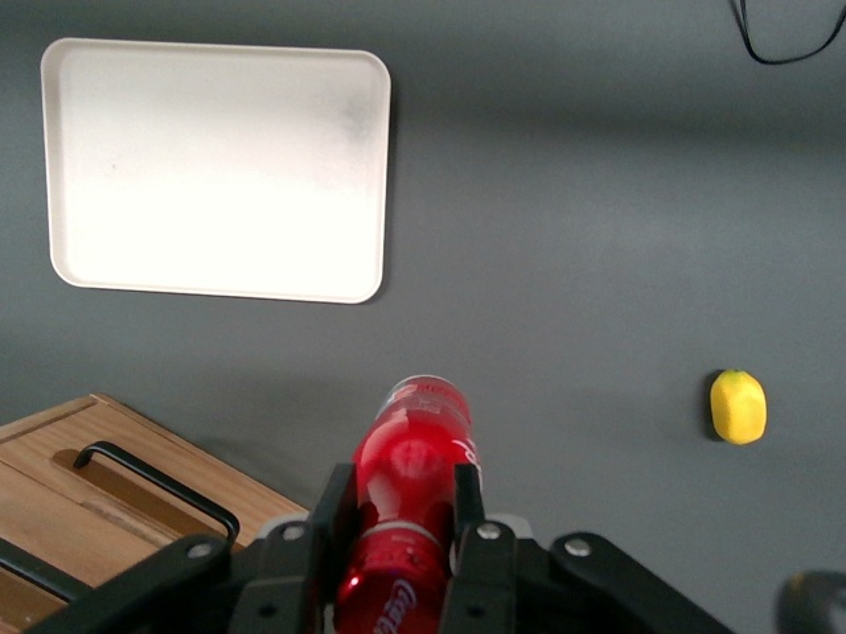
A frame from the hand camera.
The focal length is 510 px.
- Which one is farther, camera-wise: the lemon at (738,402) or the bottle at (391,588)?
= lemon
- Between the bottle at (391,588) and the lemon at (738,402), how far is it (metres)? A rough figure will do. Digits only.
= 0.53
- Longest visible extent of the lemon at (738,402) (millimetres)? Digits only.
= 79
